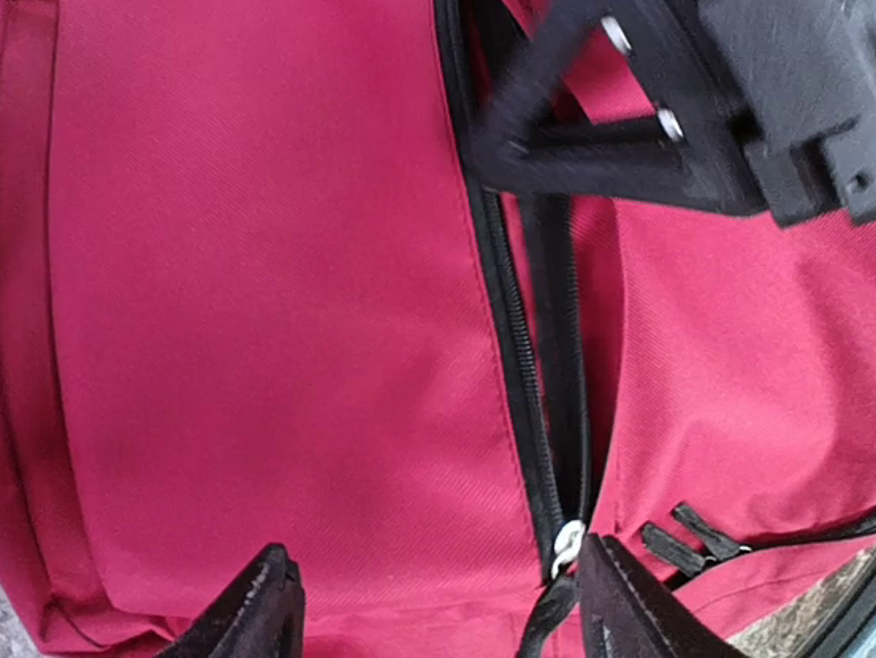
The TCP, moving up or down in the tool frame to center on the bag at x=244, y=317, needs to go 15 mm up.
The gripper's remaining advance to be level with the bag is 71 mm.
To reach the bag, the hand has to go left.
